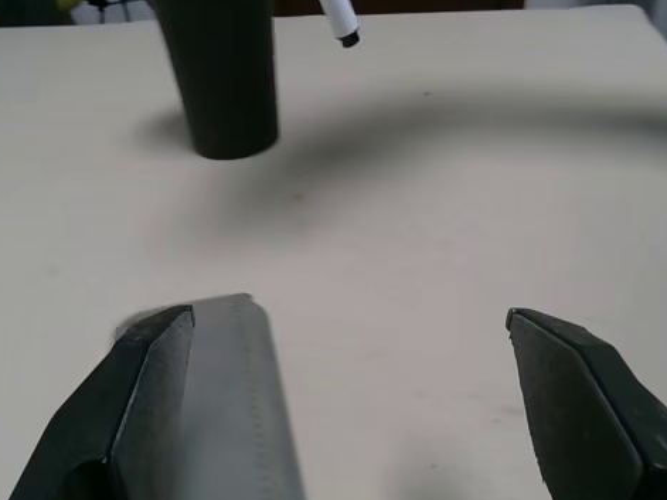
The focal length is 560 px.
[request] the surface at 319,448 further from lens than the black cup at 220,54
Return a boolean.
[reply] false
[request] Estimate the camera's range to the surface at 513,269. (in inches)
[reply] 9.8 in
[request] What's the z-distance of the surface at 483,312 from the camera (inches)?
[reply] 8.9 in
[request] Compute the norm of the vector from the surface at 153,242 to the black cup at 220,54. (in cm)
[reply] 11.4 cm
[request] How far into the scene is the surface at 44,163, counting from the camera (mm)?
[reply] 373 mm
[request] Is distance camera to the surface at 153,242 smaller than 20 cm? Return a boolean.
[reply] false
